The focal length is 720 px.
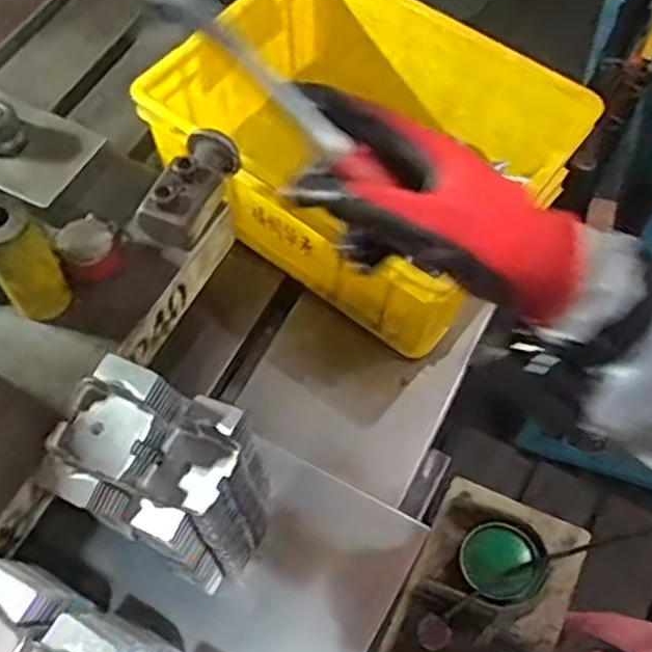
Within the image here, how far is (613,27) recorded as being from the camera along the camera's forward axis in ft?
4.635

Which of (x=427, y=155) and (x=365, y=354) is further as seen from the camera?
(x=365, y=354)

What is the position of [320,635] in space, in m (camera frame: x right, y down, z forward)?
(-0.004, 0.235, 0.538)

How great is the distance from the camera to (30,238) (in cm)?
47.4

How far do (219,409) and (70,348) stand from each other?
13.1 centimetres

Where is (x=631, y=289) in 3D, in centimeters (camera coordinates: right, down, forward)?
(15.2, -1.8, 36.2)

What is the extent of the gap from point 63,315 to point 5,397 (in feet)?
0.230

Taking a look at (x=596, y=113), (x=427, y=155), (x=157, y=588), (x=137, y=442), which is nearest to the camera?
(x=427, y=155)

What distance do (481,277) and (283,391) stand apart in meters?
0.322

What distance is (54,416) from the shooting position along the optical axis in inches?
19.12

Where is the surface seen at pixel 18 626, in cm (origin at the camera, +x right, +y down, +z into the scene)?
(-16.3, 15.9, 37.5)

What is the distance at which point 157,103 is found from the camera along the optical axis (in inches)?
24.77

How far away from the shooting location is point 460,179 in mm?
349

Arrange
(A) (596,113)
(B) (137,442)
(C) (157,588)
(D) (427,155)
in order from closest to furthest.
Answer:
(D) (427,155)
(B) (137,442)
(C) (157,588)
(A) (596,113)

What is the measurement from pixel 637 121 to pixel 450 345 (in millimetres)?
681

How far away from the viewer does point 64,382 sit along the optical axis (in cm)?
49.6

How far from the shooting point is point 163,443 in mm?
464

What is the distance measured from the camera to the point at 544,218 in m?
0.358

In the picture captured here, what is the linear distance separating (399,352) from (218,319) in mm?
173

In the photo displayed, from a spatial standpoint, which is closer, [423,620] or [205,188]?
[205,188]

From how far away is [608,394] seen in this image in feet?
1.276

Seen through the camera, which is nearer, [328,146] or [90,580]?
[328,146]

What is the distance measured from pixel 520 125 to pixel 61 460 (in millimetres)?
527
